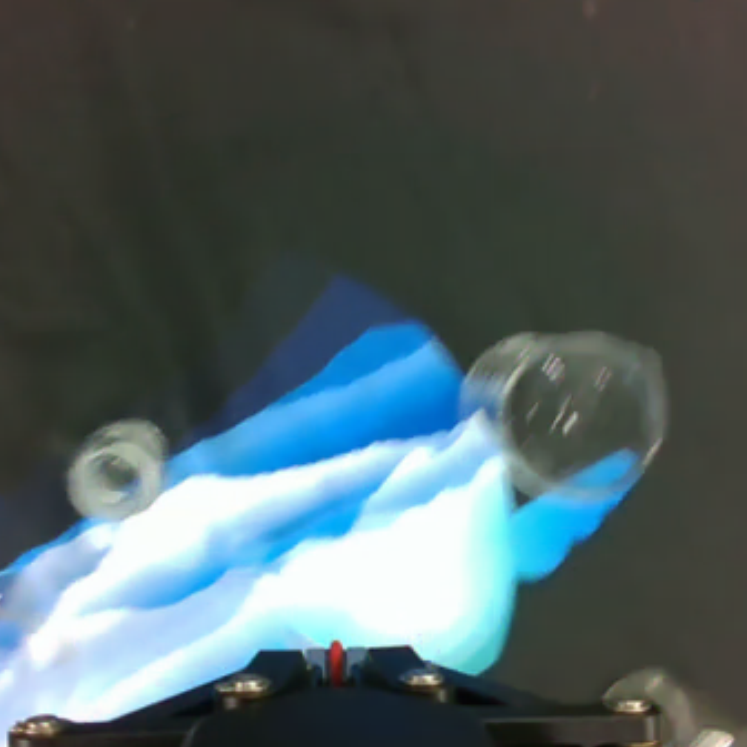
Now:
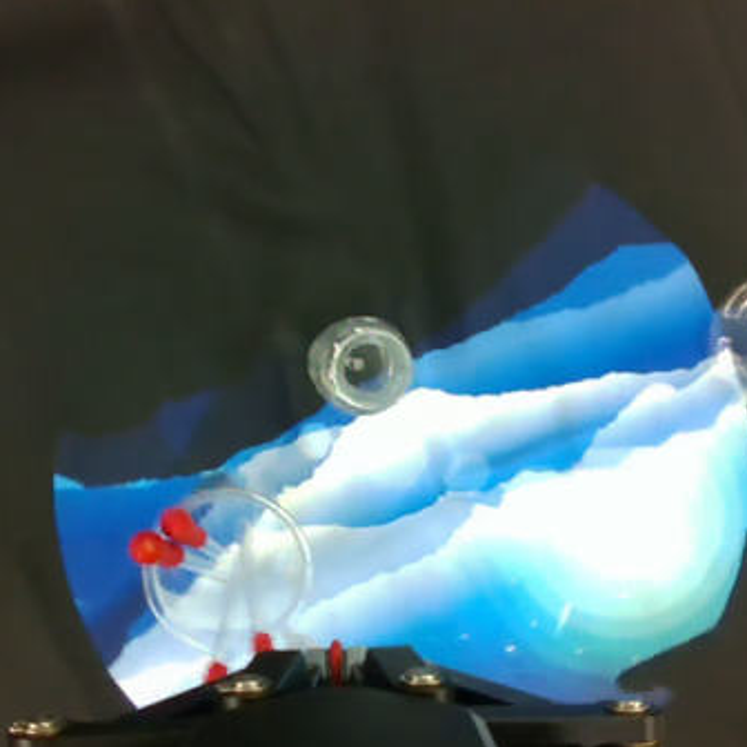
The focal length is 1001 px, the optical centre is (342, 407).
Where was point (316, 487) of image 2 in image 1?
[103, 577]
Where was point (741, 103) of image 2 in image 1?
[469, 183]
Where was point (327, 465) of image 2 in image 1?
[111, 556]
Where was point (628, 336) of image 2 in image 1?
[384, 409]
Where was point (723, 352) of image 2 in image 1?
[476, 413]
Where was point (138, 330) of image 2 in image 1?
out of view
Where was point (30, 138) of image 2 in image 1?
out of view
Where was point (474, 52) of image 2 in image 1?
[210, 159]
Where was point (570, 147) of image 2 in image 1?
[311, 240]
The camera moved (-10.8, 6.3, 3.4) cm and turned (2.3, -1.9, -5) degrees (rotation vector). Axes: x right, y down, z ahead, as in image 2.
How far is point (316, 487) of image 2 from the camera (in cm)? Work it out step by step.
In image 1: (103, 577)
Lens distortion: small
With the camera's turn undone = (103, 577) rotated by (-2.3, 1.9, 5) degrees = (121, 597)
Parallax in x = 121 - 316 = -195 px
Pixels from centre = 121 - 342 = -221 px
Depth = (focal length × move right - pixels from centre × move ahead) / parallax = (1001 × (-10.8) - (-221) × 3.4) / (-195) = (-10810.8 - (-751.4)) / (-195) = -10059.4 / (-195) = 51.6 cm
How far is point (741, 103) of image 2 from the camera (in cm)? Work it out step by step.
In image 1: (469, 183)
Lens distortion: small
With the camera's turn undone = (469, 183) rotated by (-2.3, 1.9, 5) degrees = (519, 237)
Parallax in x = 519 - 741 = -222 px
Pixels from centre = 519 - 342 = 177 px
Depth = (focal length × move right - pixels from centre × move ahead) / parallax = (1001 × (-10.8) - 177 × 3.4) / (-222) = (-10810.8 - 601.8) / (-222) = -11412.6 / (-222) = 51.4 cm
